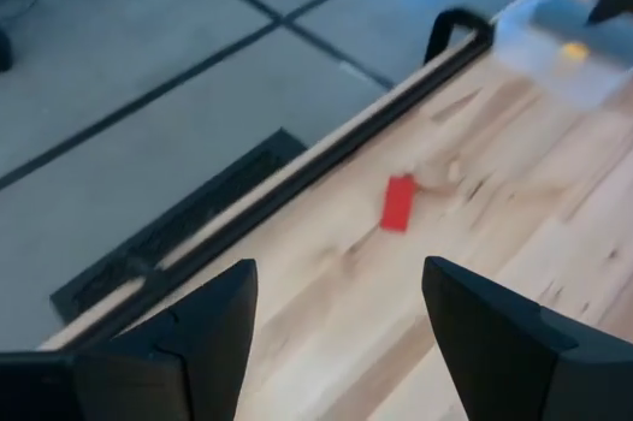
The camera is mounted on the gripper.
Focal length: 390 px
Distance from the fingertips to the red block: 36.7 centimeters.
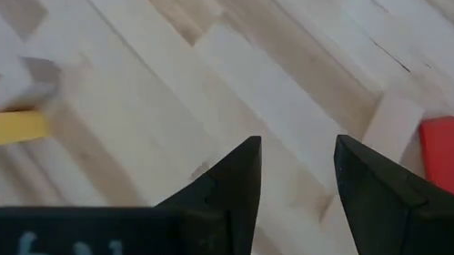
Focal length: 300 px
Distance from the fingertips to the red block located at <440, 131>: 14.4 centimeters.
